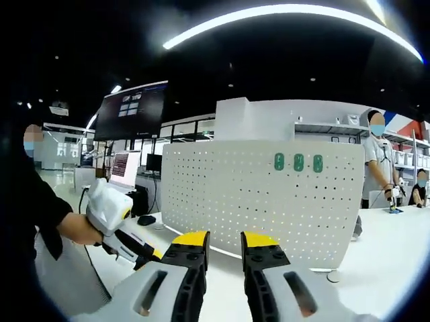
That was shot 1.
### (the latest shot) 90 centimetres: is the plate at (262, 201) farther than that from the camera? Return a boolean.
False

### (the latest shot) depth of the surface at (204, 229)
That's 45 centimetres.

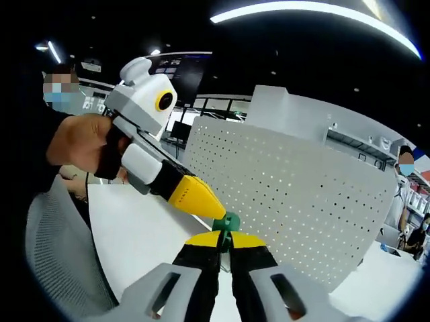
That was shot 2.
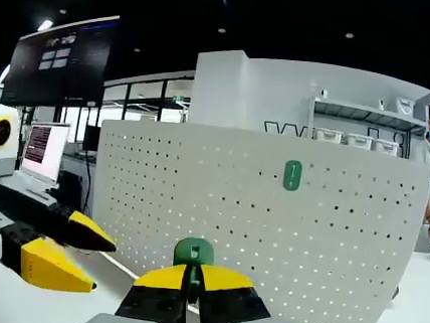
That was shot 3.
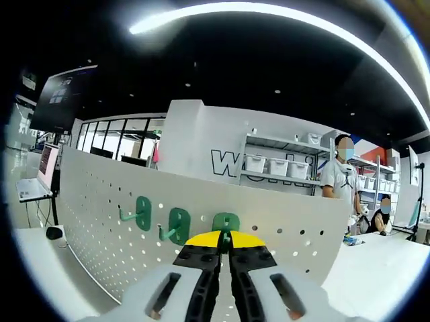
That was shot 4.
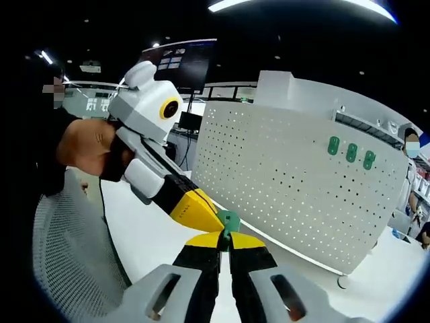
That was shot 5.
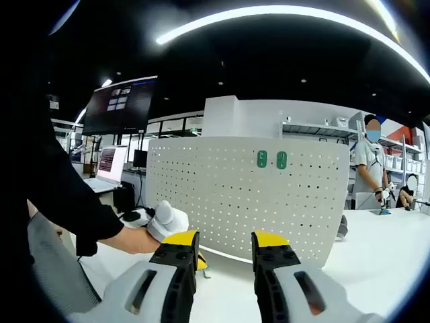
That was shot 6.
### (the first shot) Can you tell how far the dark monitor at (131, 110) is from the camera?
69 centimetres or so.

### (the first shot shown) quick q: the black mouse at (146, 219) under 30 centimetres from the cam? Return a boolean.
False

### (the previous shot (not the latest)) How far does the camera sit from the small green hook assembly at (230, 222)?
12 centimetres from the camera.

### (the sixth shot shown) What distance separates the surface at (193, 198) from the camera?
Looks like 44 centimetres.

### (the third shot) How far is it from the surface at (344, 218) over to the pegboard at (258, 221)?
It comes to 14 centimetres.

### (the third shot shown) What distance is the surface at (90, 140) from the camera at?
249 centimetres.

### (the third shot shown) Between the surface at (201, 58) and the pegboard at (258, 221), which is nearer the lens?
The pegboard at (258, 221) is nearer the lens.

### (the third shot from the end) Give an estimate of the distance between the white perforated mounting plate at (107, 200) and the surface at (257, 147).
252 centimetres

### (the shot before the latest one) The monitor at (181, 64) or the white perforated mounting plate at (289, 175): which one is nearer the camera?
the white perforated mounting plate

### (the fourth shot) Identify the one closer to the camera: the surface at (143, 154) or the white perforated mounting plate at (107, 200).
Closer: the white perforated mounting plate at (107, 200)

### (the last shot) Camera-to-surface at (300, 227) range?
Somewhere near 31 centimetres.

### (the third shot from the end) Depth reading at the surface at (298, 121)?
Roughly 254 centimetres.

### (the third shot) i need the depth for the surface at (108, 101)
The surface at (108, 101) sits about 494 centimetres away.

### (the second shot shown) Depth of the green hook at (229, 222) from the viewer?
Its depth is about 12 centimetres.

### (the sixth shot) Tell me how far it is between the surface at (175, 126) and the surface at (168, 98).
Looks like 121 centimetres.

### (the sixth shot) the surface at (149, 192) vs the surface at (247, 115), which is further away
the surface at (247, 115)

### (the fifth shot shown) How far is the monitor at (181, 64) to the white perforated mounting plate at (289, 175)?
That's roughly 75 centimetres.

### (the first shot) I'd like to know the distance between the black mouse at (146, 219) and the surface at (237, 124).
Around 266 centimetres, point to point.

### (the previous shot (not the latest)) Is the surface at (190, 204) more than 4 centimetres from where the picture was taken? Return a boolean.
True

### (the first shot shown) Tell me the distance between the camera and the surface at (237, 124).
Close to 290 centimetres.

